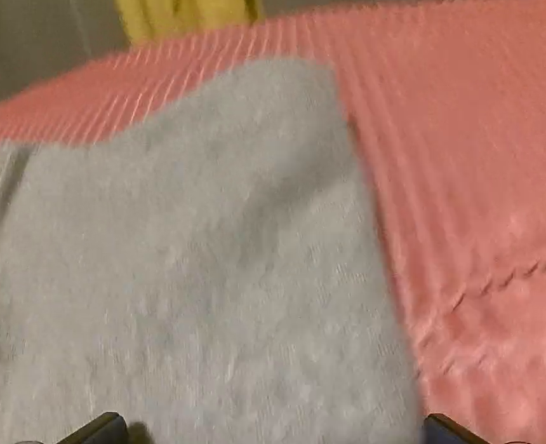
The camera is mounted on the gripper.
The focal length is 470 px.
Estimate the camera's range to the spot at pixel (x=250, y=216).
19.8 cm
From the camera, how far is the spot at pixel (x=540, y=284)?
18.2 cm
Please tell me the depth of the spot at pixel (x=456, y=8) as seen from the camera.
37.1 cm
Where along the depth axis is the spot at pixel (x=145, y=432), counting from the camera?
14.0 cm
